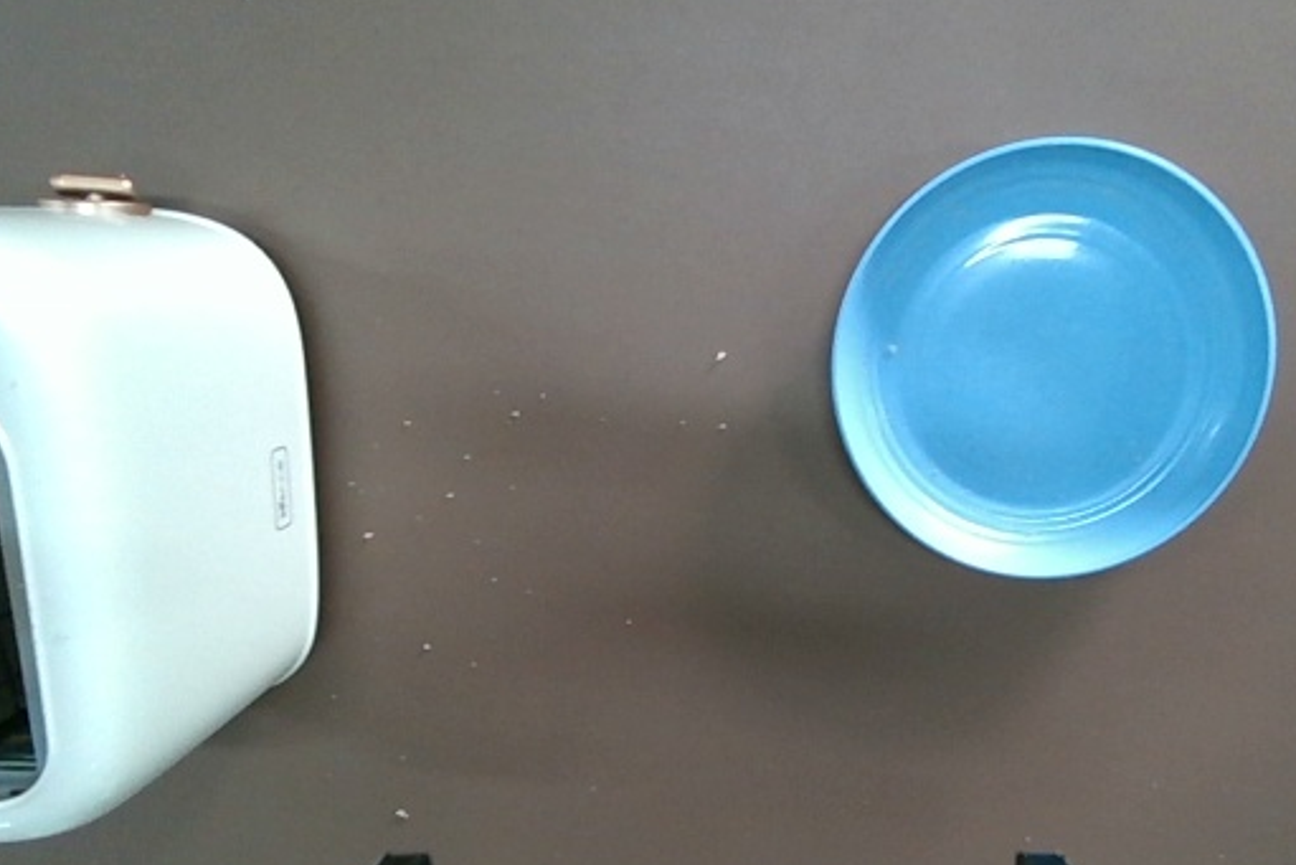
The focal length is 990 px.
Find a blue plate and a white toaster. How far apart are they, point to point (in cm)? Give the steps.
Blue plate: pixel (1053, 351), depth ~ 45.6 cm
White toaster: pixel (140, 460), depth ~ 34.4 cm
Gap in the image plane ~ 35.6 cm
Depth gap = 45.6 - 34.4 = 11.2 cm
Straight-line distance = sqrt(gap in the image plane**2 + depth gap**2) = sqrt(35.6**2 + 11.2**2) = 37.3 cm
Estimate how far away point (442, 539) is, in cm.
48.9
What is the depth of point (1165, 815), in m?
0.525
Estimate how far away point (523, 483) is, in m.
0.481
